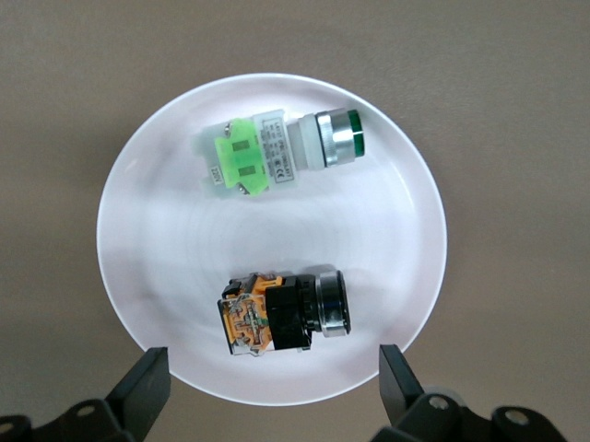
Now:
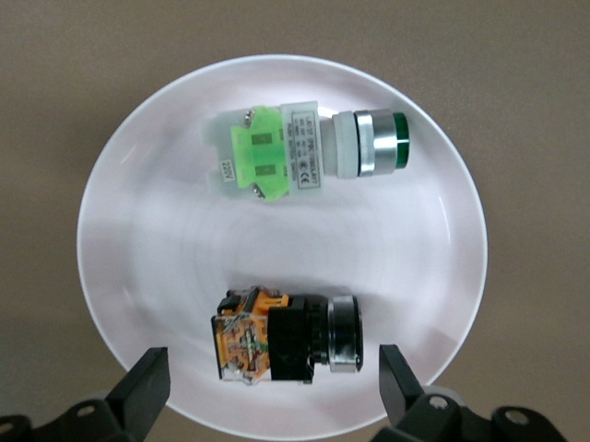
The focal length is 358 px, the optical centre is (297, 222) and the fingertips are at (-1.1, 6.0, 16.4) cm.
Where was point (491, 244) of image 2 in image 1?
[451, 214]
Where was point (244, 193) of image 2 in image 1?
[232, 192]
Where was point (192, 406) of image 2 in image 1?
[208, 381]
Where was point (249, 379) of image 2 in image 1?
[256, 352]
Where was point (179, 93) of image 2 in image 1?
[169, 115]
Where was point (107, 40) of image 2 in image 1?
[104, 78]
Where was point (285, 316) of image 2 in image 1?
[279, 293]
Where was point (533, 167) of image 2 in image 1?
[478, 142]
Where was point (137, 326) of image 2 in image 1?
[156, 319]
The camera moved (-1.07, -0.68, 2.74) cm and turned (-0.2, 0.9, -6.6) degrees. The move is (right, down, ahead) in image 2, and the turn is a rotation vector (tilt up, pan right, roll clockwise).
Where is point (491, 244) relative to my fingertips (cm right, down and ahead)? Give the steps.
In image 1: (451, 214)
Lens distortion: small
With the camera's turn undone = (451, 214) rotated by (0.2, -0.9, 6.6) degrees = (444, 230)
Shift in x = 444 - 491 = -47 px
Pixels from centre = 444 - 297 = 147 px
Depth = (focal length * move right - pixels from centre * move ahead) / shift = (358 * (-1.07) - 147 * 2.74) / (-47) = (-383.06 - 402.78) / (-47) = -785.84 / (-47) = 16.7 cm
Right of the camera: about 9.2 cm
Down from the camera: about 1.0 cm
Offset = (right, down, depth) - fingertips = (9.2, 1.0, 16.7) - (-1.1, 6.0, 16.4) = (10.3, -5.0, 0.3) cm
If I closed now, would that point be between the fingertips? no
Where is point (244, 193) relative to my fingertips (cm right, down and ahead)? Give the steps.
In image 1: (232, 192)
Lens distortion: small
With the camera's turn undone = (232, 192) rotated by (0.2, -0.9, 6.6) degrees = (230, 183)
Shift in x = 230 - 244 = -14 px
Pixels from centre = 230 - 297 = -67 px
Depth = (focal length * move right - pixels from centre * move ahead) / shift = (358 * (-1.07) - (-67) * 2.74) / (-14) = (-383.06 - (-183.58)) / (-14) = -199.48 / (-14) = 14.2 cm
Right of the camera = (x - centre x) * depth / focal length = (244 - 297) * 14.2 / 358 = -2.1 cm
Down from the camera = (y - centre y) * depth / focal length = (193 - 222) * 14.2 / 358 = -1.2 cm
Offset = (right, down, depth) - fingertips = (-2.1, -1.2, 14.2) - (-1.1, 6.0, 16.4) = (-1.0, -7.2, -2.2) cm
If I closed now, would that point be between the fingertips? no
